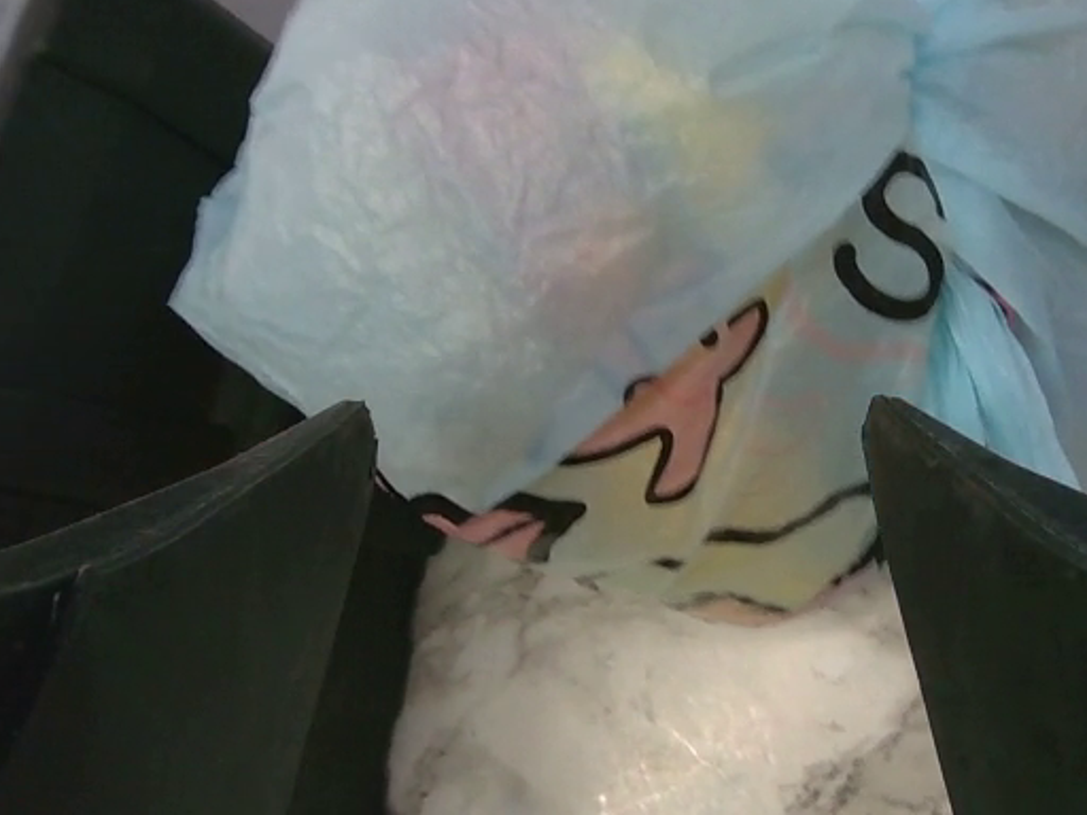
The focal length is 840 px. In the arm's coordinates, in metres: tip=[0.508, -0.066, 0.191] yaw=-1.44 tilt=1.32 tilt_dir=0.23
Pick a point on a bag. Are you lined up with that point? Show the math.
Bag: at (610, 94)
Where the gripper would land if lowered vertically: (659, 450)
Offset right in the image ≈ 0.008 m (measured parallel to the ground, though from here the point appears left of the landing spot)
Offset up in the image ≈ 0.053 m
Image right, in the arm's axes = (cos(yaw), sin(yaw)) = (cos(-1.44), sin(-1.44)) = (0.130, -0.991)
Image up, in the arm's axes = (-sin(yaw), cos(yaw)) = (0.991, 0.130)
Move = offset right * image right + offset up * image up = 0.008 * (0.130, -0.991) + 0.053 * (0.991, 0.130) = (0.054, -0.001) m
New position = tip + move = (0.508, -0.066) + (0.054, -0.001) = (0.562, -0.067) m
Length of the move = sqrt(0.054^2 + (-0.001)^2) = 0.054 m
Lined up (within 0.02 m)? 0.054 >= 0.02, so no
